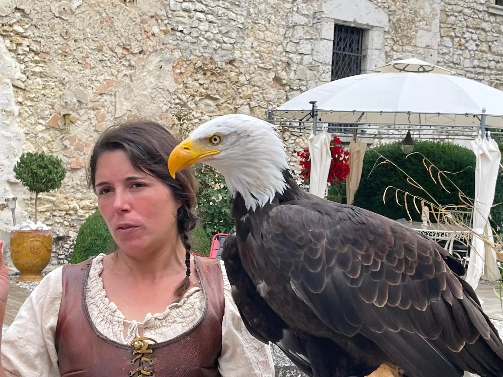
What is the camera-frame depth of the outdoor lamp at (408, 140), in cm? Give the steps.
Edges: (409, 130), (407, 154)
Real size across the view ≈ 36.9 cm
Apparent size = √((409 − 407)² + (154 − 130)²) = 24 px
Focal length ≈ 600 px
Distance from the camera = focal length × real size ÷ apparent size = 600 × 36.9 ÷ 24 = 922.5 cm
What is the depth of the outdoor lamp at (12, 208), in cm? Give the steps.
Edges: (6, 198), (15, 225)
Real size across the view ≈ 33.1 cm
Apparent size = √((15 − 6)² + (225 − 198)²) = 28 px
Distance from the camera = focal length × real size ÷ apparent size = 600 × 33.1 ÷ 28 = 709.3 cm
